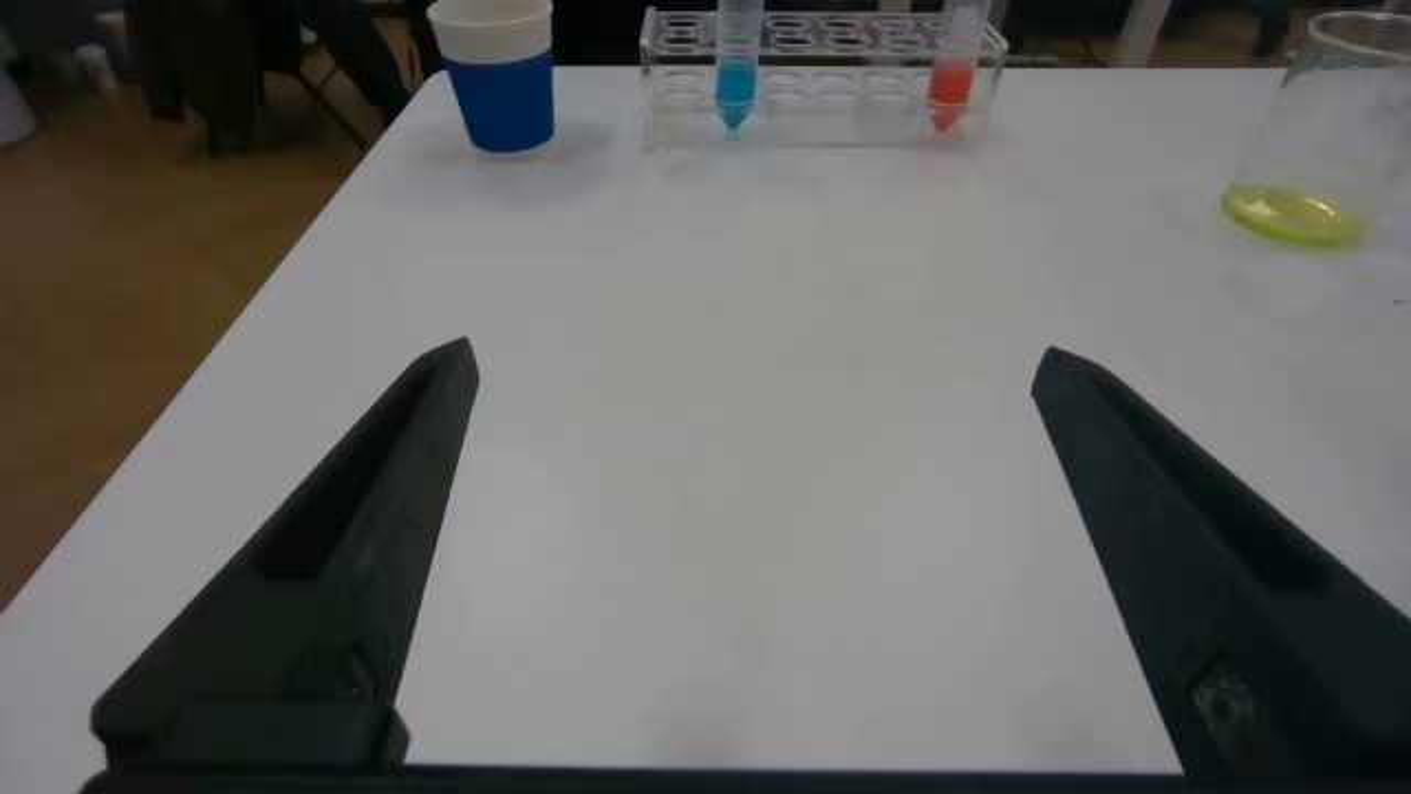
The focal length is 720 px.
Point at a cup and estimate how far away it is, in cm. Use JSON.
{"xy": [492, 31], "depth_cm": 42.2}
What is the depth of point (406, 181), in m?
0.465
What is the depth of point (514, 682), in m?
0.226
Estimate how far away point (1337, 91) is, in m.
0.356
